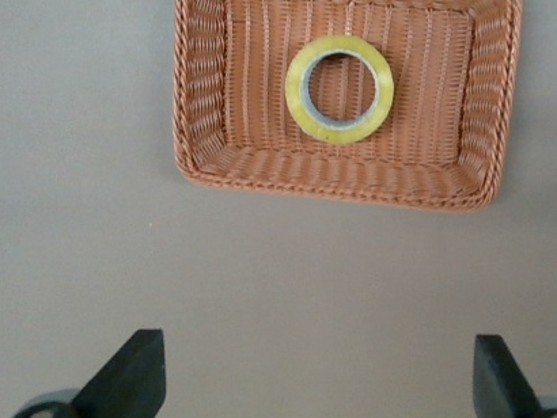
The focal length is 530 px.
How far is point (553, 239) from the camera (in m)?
0.62
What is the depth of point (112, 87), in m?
0.60
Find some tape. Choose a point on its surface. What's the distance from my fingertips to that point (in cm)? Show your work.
Where the fingertips would meet: at (320, 363), depth ~ 16.4 cm
Tape: at (338, 132), depth ~ 55.8 cm
Forward = object depth - fingertip depth = 55.8 - 16.4 = 39.4 cm
Right of the fingertips ~ -0.5 cm
Down from the fingertips ~ -9.6 cm
Distance = sqrt(forward**2 + right**2 + down**2) = sqrt(39.4**2 + (-0.5)**2 + (-9.6)**2) = 40.6 cm
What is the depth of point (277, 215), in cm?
62.5
